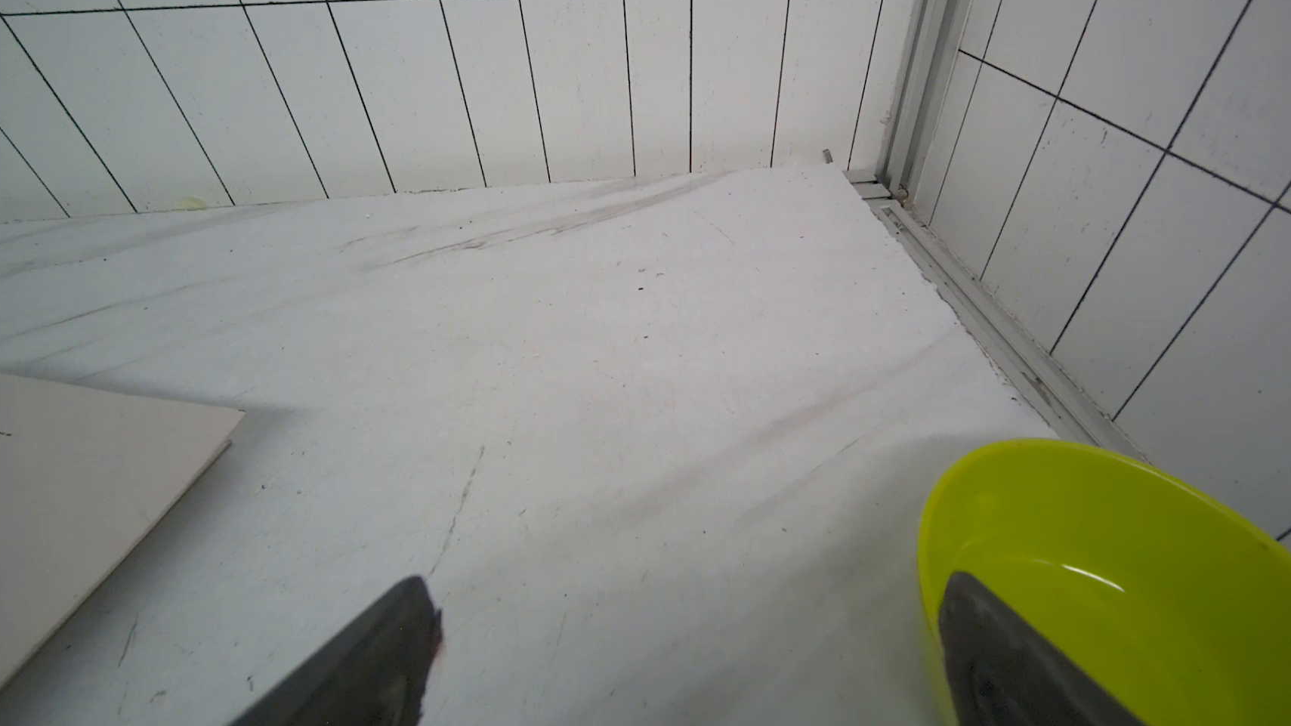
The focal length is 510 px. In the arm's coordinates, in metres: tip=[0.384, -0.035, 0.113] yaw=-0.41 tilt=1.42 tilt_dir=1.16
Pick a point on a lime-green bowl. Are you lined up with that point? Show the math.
Lime-green bowl: at (1172, 600)
Spot straight below the gripper: below the image
Offset right in the image ≈ 0.160 m
Offset up in the image ≈ 0.038 m
Image right, in the arm's axes = (cos(yaw), sin(yaw)) = (cos(-0.41), sin(-0.41)) = (0.917, -0.399)
Image up, in the arm's axes = (-sin(yaw), cos(yaw)) = (0.399, 0.917)
Move = offset right * image right + offset up * image up = 0.160 * (0.917, -0.399) + 0.038 * (0.399, 0.917) = (0.162, -0.029) m
Goal = tip + move = (0.384, -0.035) + (0.162, -0.029) = (0.546, -0.064) m
Distance to move = sqrt(0.162^2 + (-0.029)^2) = 0.165 m
Lined up (within 0.02 m)? 0.165 >= 0.02, so no
